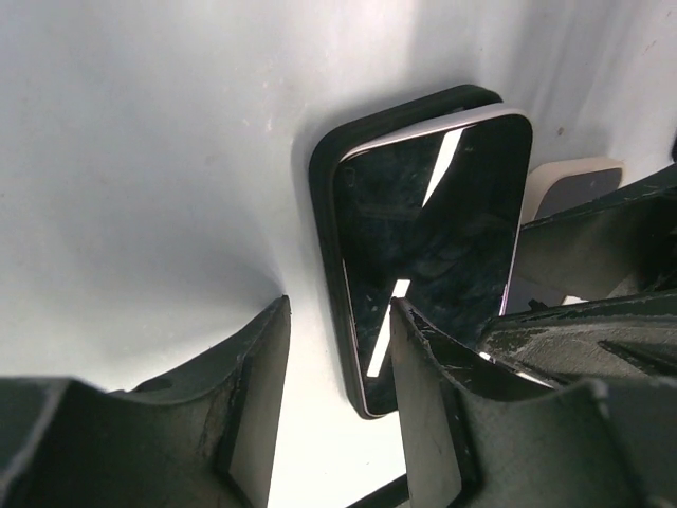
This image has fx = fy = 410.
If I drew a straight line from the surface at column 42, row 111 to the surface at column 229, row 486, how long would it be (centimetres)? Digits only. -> 8.7
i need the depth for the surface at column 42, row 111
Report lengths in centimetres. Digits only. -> 8.8
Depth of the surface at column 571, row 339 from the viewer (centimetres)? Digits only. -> 12.6
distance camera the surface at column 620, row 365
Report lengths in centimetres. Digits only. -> 12.6
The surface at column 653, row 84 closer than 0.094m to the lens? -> No.
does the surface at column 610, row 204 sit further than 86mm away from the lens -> Yes.
